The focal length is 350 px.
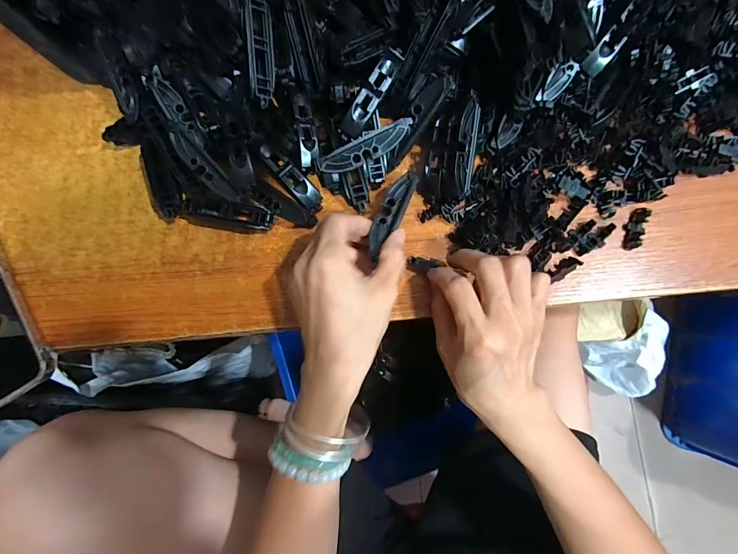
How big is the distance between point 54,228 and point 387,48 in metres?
0.329

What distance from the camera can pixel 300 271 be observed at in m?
0.233

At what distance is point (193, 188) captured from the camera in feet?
0.974

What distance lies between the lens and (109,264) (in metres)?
0.312

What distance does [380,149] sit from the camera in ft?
0.898

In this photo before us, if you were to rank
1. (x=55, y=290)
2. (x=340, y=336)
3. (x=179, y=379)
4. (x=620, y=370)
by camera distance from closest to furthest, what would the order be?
(x=340, y=336)
(x=55, y=290)
(x=179, y=379)
(x=620, y=370)

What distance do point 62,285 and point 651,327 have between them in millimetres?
953

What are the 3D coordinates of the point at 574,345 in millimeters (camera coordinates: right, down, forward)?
(272, 91, 466)

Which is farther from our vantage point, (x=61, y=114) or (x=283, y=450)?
(x=61, y=114)

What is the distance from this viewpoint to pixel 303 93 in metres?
0.287

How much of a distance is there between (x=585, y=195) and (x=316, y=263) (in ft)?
0.718

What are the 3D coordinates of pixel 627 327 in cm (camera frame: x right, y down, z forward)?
(48.5, 9.5, 66.1)

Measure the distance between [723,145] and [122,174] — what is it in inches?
19.96

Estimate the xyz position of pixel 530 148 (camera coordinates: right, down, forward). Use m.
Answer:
(0.127, -0.101, 0.278)

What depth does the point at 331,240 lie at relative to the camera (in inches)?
9.03

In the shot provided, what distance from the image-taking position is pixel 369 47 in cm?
27.3

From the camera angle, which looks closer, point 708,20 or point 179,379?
point 708,20

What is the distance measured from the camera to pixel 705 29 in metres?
0.258

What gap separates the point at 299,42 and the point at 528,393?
1.031 feet

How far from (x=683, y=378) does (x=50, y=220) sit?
1.173 m

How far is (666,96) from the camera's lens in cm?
27.2

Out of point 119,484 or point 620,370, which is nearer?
point 119,484

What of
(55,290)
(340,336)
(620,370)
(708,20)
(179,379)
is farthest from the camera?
(620,370)
